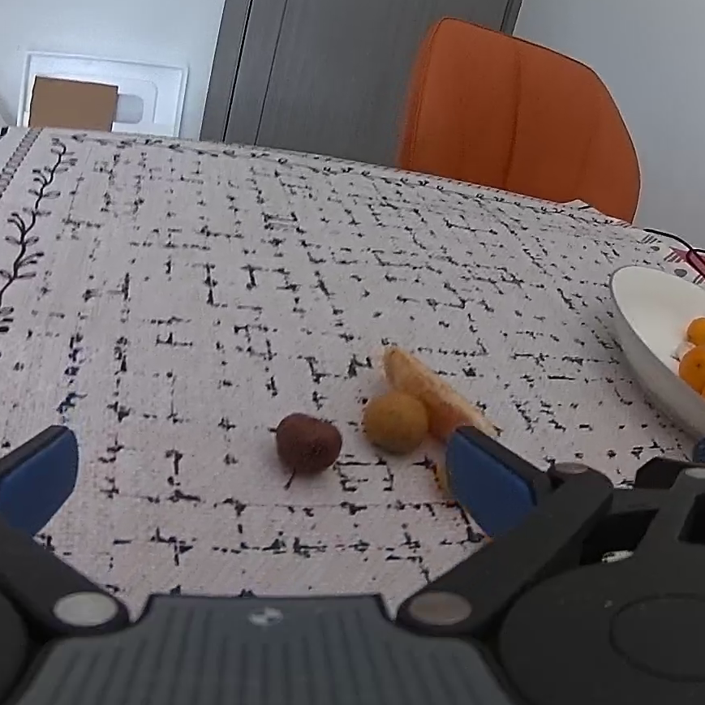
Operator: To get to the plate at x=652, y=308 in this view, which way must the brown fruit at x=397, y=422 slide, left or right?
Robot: Right.
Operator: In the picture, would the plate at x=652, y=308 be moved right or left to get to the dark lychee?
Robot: Left.
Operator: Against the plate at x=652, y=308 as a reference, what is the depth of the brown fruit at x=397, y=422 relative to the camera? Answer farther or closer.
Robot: Closer.
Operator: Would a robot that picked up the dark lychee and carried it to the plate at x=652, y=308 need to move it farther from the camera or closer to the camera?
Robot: Farther.
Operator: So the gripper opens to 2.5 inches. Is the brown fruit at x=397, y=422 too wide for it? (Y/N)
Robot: N.
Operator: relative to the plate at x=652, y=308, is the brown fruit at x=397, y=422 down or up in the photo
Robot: Down.
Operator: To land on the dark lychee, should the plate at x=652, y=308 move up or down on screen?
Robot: Down.
